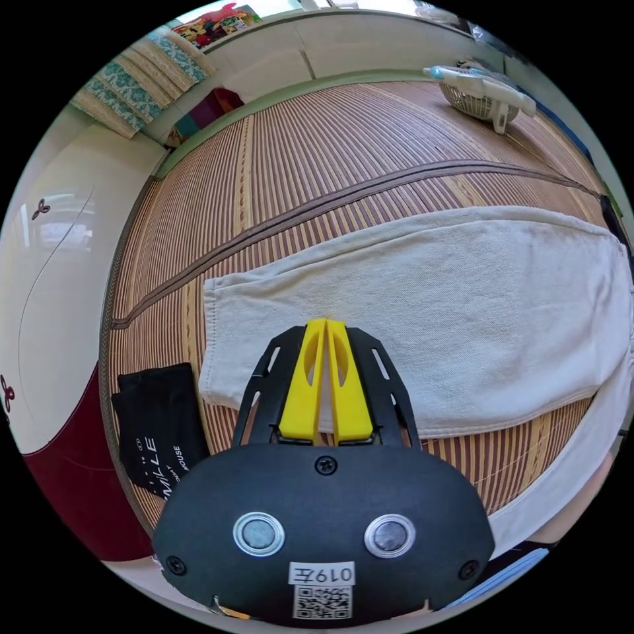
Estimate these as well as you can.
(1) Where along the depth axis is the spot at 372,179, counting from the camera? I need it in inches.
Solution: 9.1
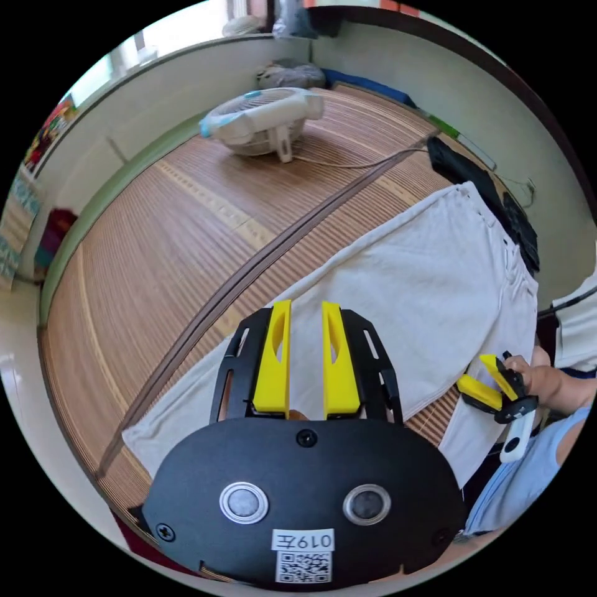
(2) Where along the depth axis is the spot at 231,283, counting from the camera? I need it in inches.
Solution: 11.0
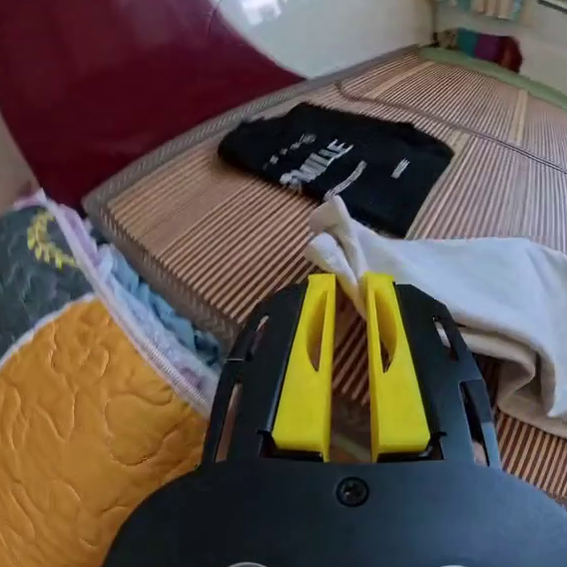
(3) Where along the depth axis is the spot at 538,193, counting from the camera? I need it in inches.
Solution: 16.4
